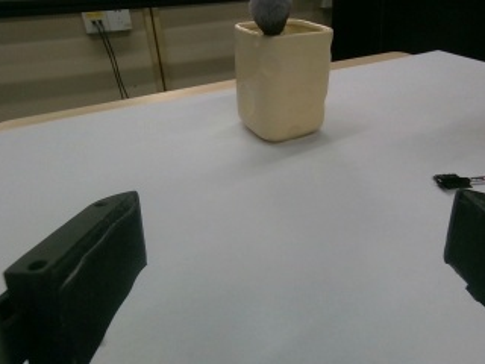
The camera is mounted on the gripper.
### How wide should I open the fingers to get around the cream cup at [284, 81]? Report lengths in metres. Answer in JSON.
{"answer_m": 0.094}

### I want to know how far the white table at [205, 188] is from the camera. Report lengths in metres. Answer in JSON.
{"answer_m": 0.289}

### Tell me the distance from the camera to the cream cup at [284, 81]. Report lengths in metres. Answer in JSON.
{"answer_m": 0.312}

